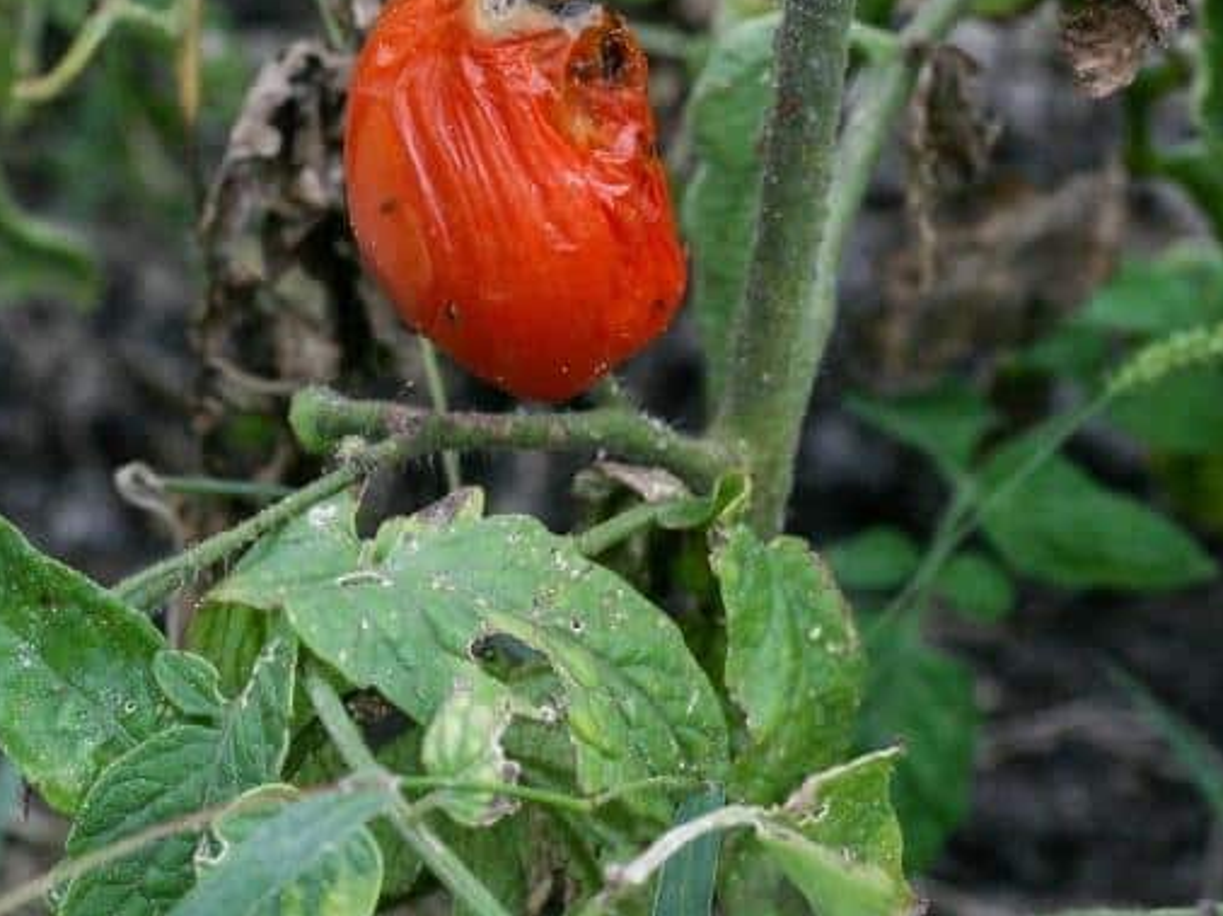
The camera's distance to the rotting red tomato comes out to 59.5 cm.
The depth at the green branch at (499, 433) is 60.9 cm.
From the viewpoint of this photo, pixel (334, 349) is 69.3 cm away.
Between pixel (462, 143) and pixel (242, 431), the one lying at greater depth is pixel (242, 431).
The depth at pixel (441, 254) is 60.1 cm.
